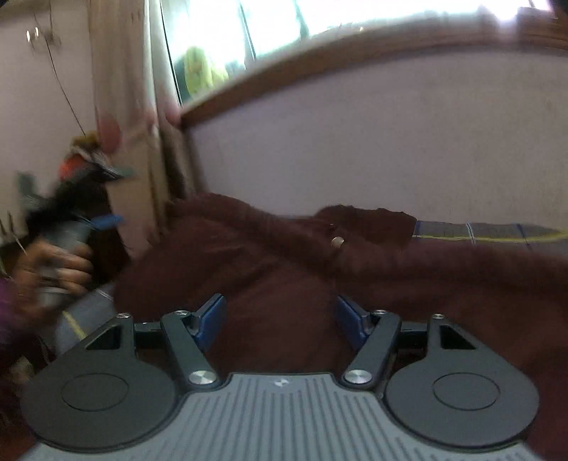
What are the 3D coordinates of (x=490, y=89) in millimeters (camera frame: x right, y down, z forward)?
(307, -232, 262)

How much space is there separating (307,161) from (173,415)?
551 mm

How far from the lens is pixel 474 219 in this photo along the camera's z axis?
1.244 ft

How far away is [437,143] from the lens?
0.368 m

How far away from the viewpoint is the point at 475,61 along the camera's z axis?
0.834 ft

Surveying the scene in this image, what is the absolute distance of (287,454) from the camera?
35 mm

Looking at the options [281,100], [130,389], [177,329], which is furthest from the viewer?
[281,100]

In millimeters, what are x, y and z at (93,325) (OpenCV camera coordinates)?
(-392, 168, 405)

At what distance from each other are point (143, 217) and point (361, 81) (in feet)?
2.225

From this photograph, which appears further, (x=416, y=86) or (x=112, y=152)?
(x=112, y=152)

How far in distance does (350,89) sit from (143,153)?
601 mm

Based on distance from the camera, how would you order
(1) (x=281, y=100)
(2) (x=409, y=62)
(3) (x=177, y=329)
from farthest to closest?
(1) (x=281, y=100) > (2) (x=409, y=62) > (3) (x=177, y=329)

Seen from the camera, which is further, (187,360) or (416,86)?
(416,86)

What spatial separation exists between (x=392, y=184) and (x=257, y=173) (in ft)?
1.104

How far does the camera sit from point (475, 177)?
0.351 m

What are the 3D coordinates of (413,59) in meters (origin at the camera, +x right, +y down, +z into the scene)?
(0.203, -0.299, 0.322)

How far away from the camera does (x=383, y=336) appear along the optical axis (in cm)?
7.7

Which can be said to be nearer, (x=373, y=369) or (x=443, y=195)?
(x=373, y=369)

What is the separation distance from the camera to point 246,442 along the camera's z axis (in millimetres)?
38

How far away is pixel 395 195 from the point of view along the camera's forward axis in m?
0.466

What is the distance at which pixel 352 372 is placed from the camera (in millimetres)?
59

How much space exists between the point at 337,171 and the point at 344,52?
0.797ft

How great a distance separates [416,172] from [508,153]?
175mm
